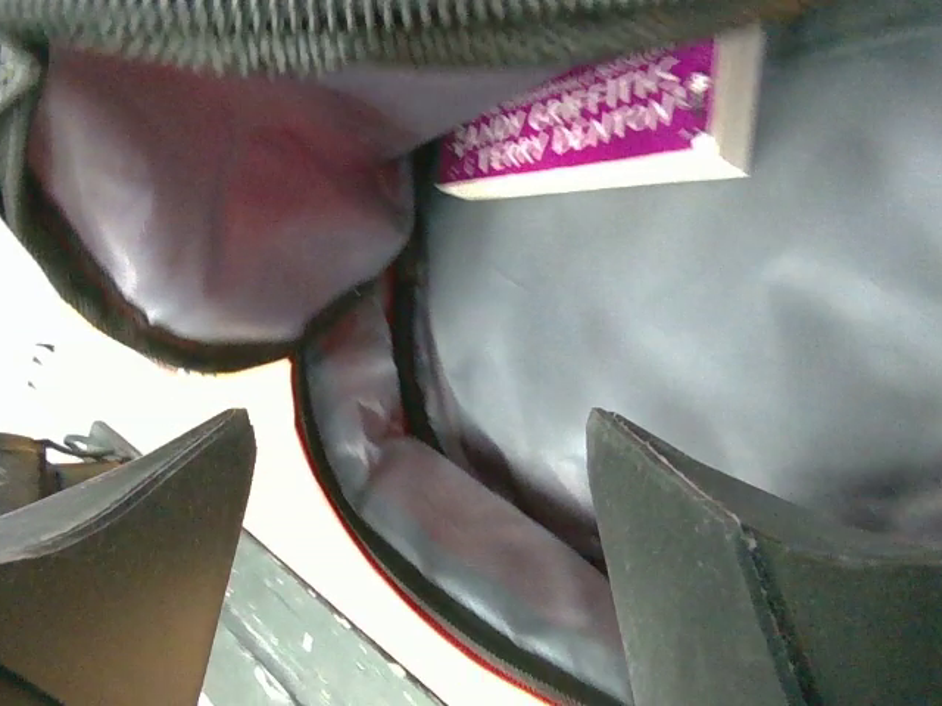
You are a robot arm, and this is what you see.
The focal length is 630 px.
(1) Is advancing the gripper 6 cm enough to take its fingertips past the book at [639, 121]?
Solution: nope
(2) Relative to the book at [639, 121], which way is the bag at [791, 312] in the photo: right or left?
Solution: right
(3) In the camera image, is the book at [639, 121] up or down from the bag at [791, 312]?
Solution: up
